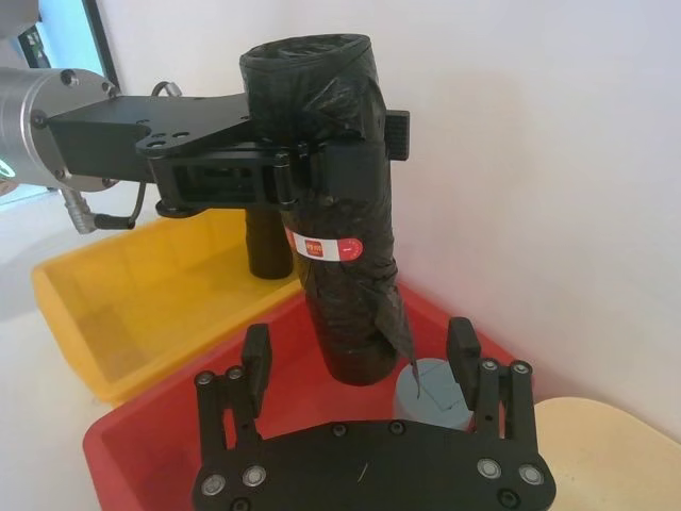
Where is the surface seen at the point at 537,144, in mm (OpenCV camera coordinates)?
(113, -65, 241)

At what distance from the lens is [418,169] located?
0.321 metres

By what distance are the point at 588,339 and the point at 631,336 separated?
2.6 cm

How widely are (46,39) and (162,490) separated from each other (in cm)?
129.6

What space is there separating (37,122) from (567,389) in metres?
0.348

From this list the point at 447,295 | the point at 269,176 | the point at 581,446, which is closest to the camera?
the point at 269,176

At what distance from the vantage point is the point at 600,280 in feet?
0.801

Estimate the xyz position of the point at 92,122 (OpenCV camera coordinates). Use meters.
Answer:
(-0.100, -0.053, 0.166)

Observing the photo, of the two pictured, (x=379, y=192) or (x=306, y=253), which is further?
(x=306, y=253)

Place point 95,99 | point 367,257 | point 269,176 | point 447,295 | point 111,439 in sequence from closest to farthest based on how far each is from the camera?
point 269,176
point 367,257
point 95,99
point 111,439
point 447,295

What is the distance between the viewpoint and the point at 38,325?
0.394m

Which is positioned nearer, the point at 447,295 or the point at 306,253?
the point at 306,253

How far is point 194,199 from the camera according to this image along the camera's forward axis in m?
0.141

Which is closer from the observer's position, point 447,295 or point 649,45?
point 649,45

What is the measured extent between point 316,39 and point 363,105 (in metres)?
0.036

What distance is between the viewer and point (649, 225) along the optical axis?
211 millimetres

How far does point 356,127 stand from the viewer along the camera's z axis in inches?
5.20

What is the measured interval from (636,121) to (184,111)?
0.679 ft

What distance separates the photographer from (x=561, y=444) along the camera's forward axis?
0.283 meters

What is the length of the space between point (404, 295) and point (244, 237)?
9.11 inches

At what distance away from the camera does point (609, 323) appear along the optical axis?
0.824 feet

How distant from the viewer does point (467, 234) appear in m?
0.310

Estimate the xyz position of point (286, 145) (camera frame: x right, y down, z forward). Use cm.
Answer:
(-1.8, -3.6, 13.8)
